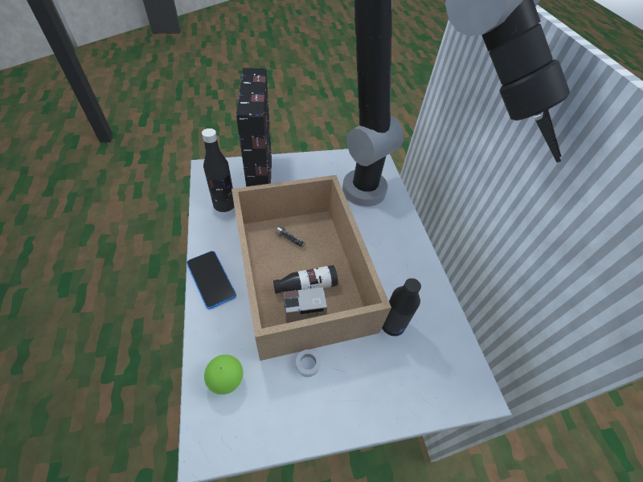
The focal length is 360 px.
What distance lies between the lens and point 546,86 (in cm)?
52.3

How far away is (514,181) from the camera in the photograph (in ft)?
2.437

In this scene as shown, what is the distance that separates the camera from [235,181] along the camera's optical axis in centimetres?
103.9

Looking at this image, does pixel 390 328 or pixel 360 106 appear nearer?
pixel 390 328

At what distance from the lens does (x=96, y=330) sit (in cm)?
156.3

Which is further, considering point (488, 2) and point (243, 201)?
point (243, 201)

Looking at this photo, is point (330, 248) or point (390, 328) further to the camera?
point (330, 248)

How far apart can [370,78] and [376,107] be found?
65mm

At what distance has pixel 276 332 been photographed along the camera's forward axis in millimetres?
643

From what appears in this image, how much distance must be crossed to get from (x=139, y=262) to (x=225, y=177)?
1.157m

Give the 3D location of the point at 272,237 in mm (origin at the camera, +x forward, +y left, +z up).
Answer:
(920, 127, 9)

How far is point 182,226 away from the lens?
6.371 feet

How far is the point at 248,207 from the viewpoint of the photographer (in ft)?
2.950

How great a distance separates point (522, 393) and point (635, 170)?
0.522 metres

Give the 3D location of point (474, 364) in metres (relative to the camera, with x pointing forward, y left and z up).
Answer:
(0.752, -0.321, -0.258)

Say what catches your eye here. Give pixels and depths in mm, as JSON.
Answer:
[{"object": "box", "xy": [255, 127], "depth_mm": 783}, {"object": "bolt", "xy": [289, 236], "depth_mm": 901}, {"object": "bottle", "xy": [403, 307], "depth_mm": 684}]

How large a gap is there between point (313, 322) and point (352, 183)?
1.591 feet

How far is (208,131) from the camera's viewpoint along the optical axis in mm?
804
